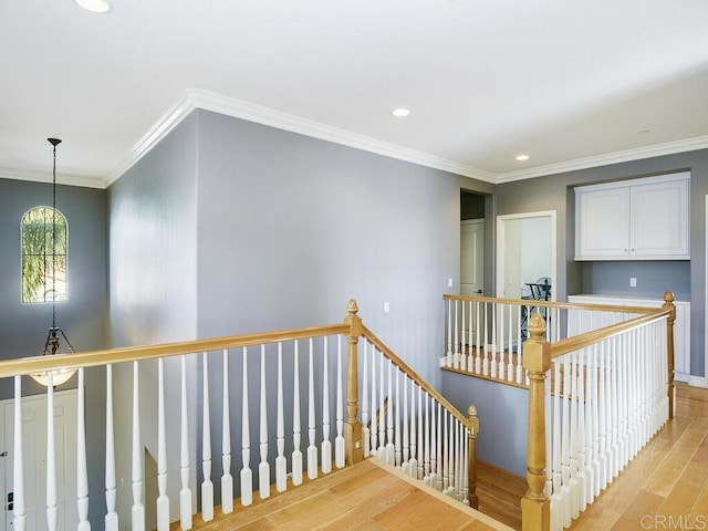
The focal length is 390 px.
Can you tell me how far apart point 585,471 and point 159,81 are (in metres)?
3.77

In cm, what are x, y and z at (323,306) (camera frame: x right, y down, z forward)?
(-30, 41, 385)

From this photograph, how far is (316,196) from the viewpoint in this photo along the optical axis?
3830 millimetres

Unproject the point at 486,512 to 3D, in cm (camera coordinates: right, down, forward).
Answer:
(128, 240, 379)

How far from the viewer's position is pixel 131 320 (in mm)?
4703

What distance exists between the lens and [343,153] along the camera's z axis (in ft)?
13.4

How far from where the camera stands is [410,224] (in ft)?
15.6

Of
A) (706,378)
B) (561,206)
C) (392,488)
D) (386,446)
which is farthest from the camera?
(561,206)

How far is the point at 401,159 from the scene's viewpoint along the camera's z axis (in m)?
4.65

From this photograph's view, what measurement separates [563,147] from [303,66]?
131 inches

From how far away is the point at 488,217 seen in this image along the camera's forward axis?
20.0ft

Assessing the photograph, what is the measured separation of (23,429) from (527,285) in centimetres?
832

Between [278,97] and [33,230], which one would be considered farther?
[33,230]

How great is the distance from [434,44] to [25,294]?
6290mm

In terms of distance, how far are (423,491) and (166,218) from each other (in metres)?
3.09

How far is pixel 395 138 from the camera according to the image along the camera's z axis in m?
4.22

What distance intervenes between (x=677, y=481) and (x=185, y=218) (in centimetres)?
396

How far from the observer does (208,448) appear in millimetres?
2039

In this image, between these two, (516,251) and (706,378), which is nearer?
(706,378)

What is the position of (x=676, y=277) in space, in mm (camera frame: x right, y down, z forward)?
(4072, 147, 4941)

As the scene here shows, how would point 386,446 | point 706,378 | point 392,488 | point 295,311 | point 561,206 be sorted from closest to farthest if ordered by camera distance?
point 392,488, point 386,446, point 295,311, point 706,378, point 561,206

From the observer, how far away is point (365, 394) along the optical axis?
9.21 feet
